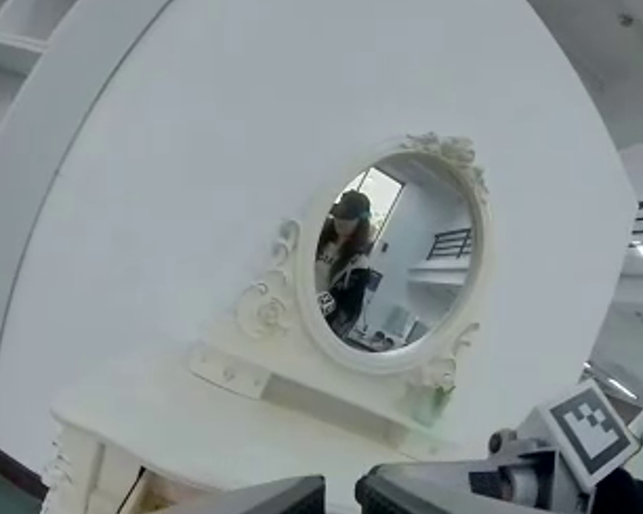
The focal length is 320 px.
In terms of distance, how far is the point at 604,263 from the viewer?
0.954 m

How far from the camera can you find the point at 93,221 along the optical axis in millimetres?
757

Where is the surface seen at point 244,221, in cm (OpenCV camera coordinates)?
(-18.6, -8.9, 78.0)

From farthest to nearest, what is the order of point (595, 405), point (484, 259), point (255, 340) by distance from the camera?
point (484, 259), point (255, 340), point (595, 405)

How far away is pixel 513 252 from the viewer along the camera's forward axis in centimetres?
85.9

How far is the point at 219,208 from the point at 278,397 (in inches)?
18.84

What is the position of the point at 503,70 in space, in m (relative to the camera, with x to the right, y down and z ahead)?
(0.573, -0.641, 0.908)

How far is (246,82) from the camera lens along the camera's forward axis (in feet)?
2.690

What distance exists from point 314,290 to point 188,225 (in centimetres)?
35.1

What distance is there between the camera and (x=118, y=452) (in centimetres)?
33.1

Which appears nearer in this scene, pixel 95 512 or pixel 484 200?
pixel 95 512

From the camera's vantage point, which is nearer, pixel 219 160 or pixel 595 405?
pixel 595 405

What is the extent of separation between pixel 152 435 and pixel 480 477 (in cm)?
43.2

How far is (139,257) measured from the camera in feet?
2.486

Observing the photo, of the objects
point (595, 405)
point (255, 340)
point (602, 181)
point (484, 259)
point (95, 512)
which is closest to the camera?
point (595, 405)

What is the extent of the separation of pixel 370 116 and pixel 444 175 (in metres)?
0.256

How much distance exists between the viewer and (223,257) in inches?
30.26

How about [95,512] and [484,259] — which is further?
[484,259]

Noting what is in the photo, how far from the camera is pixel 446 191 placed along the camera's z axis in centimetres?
86.8

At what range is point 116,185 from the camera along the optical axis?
0.770 metres

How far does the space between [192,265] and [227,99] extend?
0.441 metres

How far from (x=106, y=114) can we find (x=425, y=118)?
86.7cm

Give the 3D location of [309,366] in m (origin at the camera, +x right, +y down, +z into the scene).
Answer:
(-0.032, 0.270, 0.757)
